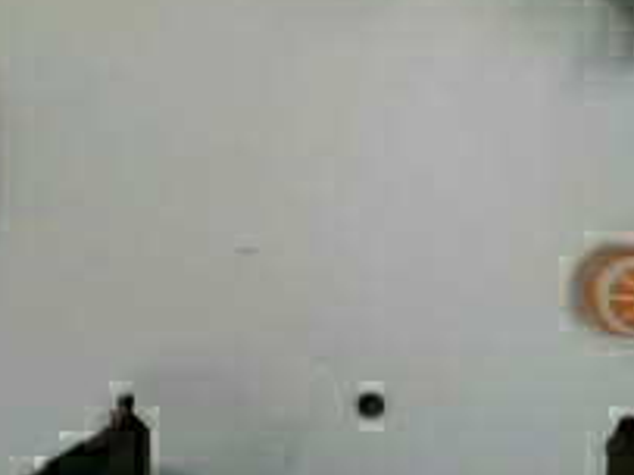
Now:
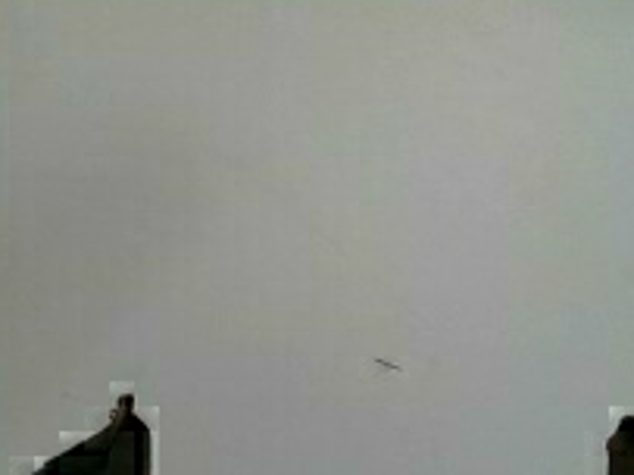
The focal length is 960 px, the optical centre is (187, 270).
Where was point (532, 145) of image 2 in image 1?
[471, 254]
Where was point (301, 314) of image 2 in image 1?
[365, 345]
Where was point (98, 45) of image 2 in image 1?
[252, 216]
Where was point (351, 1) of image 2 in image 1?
[377, 188]
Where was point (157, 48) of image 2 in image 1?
[282, 216]
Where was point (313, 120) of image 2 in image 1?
[364, 248]
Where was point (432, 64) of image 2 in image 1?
[420, 217]
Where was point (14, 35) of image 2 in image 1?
[208, 214]
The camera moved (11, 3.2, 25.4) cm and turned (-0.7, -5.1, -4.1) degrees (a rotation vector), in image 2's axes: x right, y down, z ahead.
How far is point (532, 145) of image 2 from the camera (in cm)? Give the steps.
In image 1: (471, 254)
Lens distortion: small
Corrected for the turn = (471, 254) rotated by (0.7, 5.1, 4.1) degrees = (568, 266)
Shift in y = 266 - 145 = 121 px
Pixels from centre = 266 - 270 = -4 px
Depth = (focal length · move down - pixels from centre · move ahead) / shift = (960 · 3.2 - (-4) · 25.4) / 121 = (3072 - (-101.6)) / 121 = 3173.6 / 121 = 26.2 cm
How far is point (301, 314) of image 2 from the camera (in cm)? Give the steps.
In image 1: (365, 345)
Lens distortion: small
Corrected for the turn = (365, 345) rotated by (0.7, 5.1, 4.1) degrees = (449, 351)
Shift in x = 449 - 301 = 148 px
Pixels from centre = 449 - 187 = 262 px
Depth = (focal length · move right - pixels from centre · move ahead) / shift = (960 · 11 - 262 · 25.4) / 148 = (10560 - 6654.8) / 148 = 3905.2 / 148 = 26.4 cm
